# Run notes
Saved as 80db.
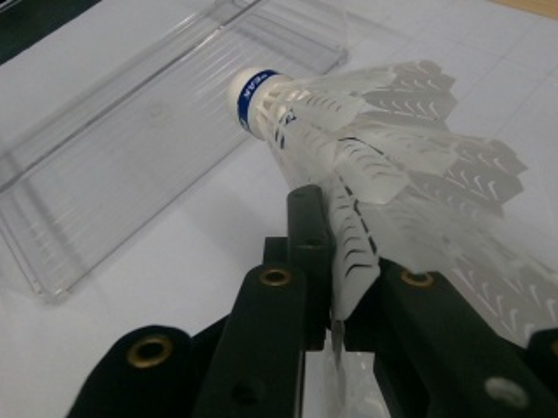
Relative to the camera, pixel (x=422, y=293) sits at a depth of 6.8 centimetres.
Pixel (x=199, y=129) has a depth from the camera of 26.1 centimetres.
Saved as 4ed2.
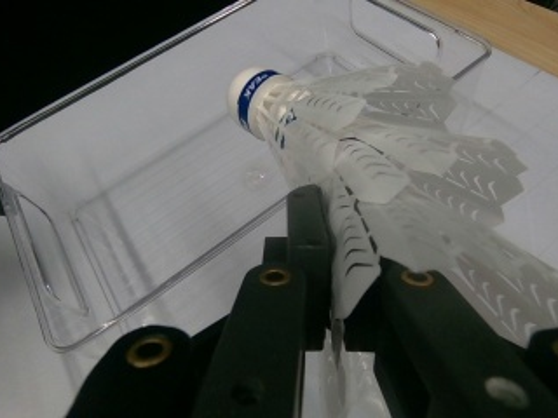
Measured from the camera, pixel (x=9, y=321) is 25.8 centimetres away.
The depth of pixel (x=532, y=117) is 26.1 centimetres.
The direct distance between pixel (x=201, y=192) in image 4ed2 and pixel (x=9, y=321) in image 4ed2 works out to 15.2 centimetres.
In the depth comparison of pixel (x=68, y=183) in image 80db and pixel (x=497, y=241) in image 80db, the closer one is pixel (x=497, y=241) in image 80db.
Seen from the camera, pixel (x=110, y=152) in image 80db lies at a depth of 26.9 centimetres.
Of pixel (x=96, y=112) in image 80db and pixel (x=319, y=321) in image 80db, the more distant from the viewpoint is pixel (x=96, y=112) in image 80db.
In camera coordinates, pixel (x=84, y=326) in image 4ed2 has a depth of 24.4 centimetres.
